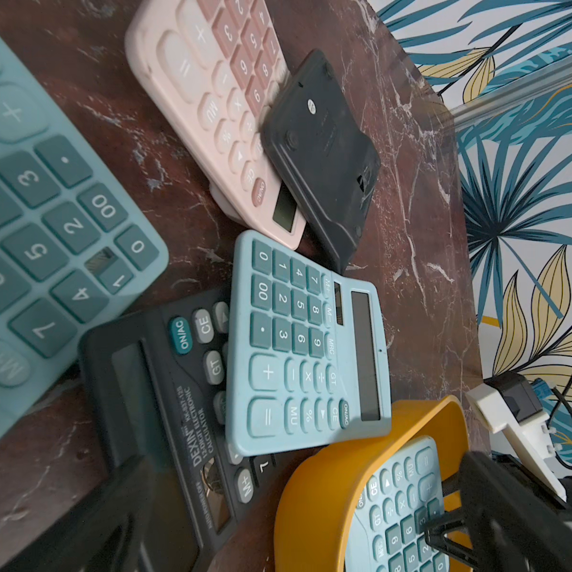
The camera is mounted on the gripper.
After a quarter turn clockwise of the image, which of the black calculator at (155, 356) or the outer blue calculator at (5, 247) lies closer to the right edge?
the outer blue calculator

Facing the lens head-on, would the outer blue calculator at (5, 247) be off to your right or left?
right

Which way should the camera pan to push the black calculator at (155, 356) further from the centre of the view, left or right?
right

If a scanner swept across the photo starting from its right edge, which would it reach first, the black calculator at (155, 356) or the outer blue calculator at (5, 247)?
the black calculator

